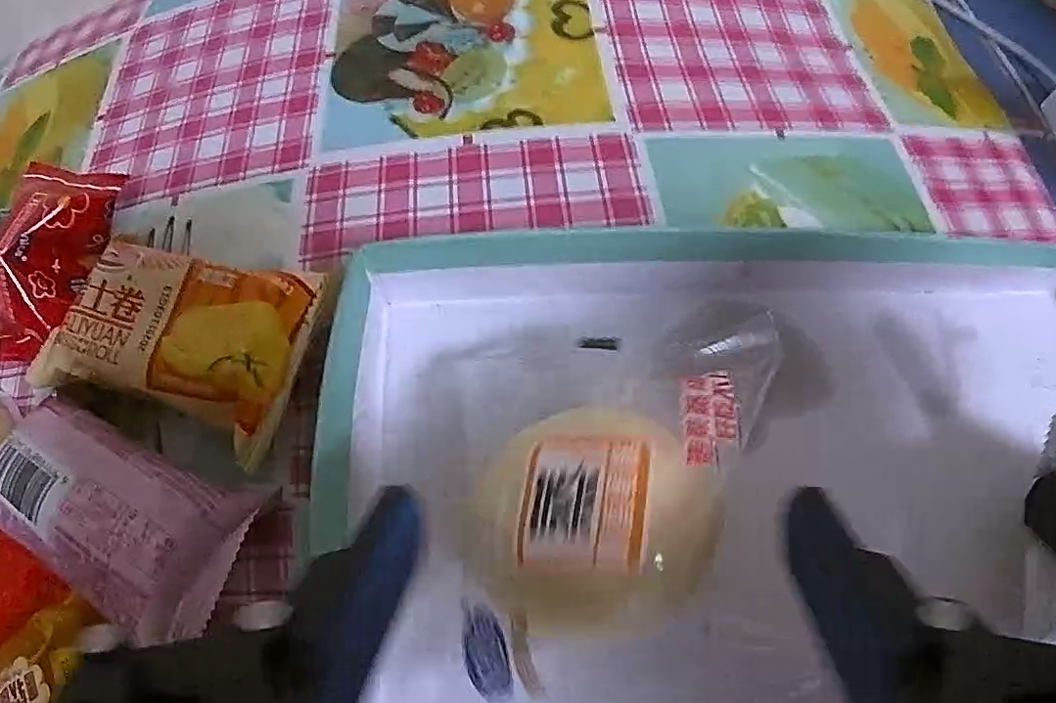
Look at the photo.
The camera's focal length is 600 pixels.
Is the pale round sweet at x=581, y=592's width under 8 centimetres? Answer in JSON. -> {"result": true}
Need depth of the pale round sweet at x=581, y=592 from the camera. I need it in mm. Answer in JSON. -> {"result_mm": 107}
